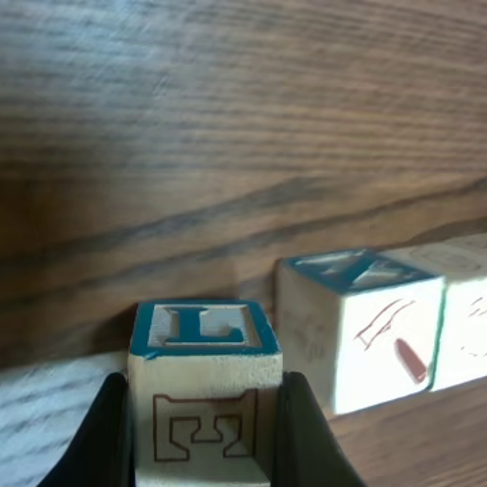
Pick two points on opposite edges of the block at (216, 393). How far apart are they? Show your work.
Physical size ≈ 2.8 cm
Opposite edges: (131, 393), (276, 393)
Size in pixels = 276 − 131 = 145 px
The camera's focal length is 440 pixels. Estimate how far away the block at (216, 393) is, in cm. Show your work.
Depth = focal length × physical size / size in pixels = 440 × 2.8 / 145 = 8.5 cm
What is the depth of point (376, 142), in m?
0.122
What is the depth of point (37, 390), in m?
0.106
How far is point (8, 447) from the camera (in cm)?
10.7
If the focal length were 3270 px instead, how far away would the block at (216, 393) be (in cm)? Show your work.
Depth = focal length × physical size / size in pixels = 3270 × 2.8 / 145 = 63.1 cm
